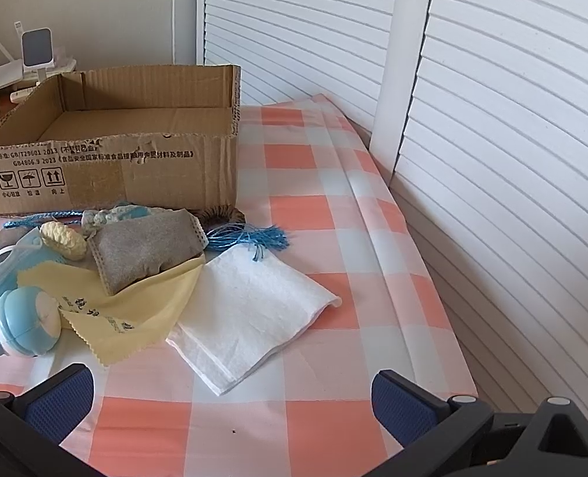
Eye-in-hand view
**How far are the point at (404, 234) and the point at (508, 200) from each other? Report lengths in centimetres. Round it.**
About 11 centimetres.

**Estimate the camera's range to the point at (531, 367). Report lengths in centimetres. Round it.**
Close to 39 centimetres.

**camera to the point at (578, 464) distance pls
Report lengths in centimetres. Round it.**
It's roughly 6 centimetres from the lens.

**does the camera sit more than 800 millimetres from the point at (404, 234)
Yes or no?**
no

